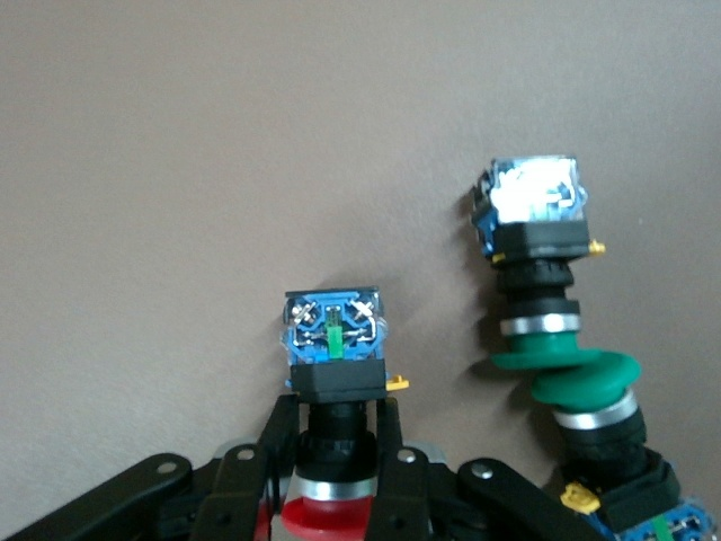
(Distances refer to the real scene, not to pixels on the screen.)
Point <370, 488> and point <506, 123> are 6.2 inches apart.
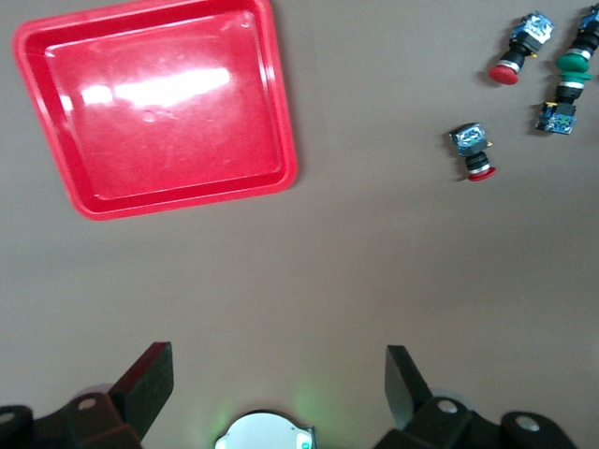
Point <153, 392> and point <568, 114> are 23.2 inches apart.
